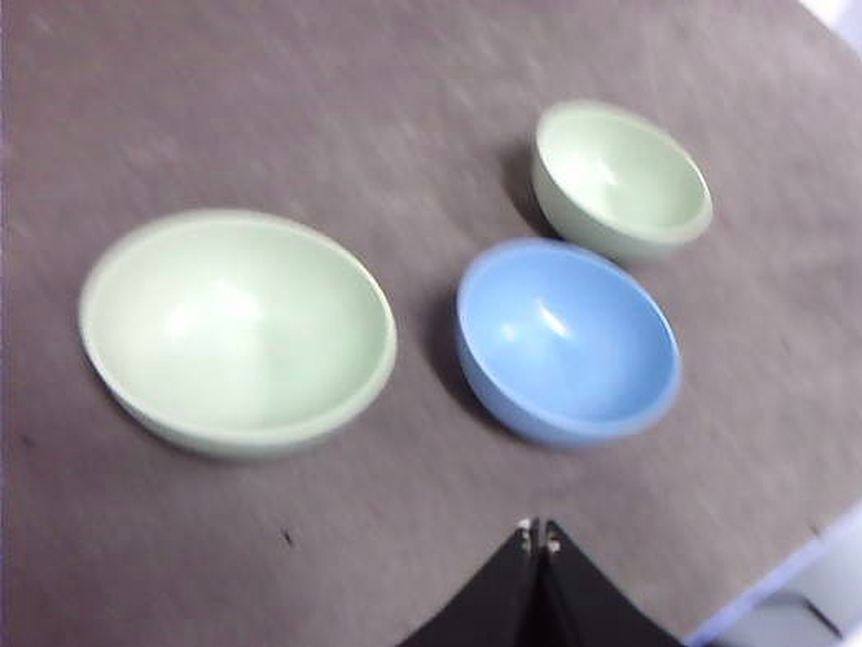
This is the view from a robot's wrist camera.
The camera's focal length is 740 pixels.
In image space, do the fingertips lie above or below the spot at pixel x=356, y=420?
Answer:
below
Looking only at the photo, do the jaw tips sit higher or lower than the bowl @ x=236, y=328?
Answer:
lower
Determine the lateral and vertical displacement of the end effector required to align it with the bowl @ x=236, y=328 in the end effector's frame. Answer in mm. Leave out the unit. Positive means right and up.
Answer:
-165, -37
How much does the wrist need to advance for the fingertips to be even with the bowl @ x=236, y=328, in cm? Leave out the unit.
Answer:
28
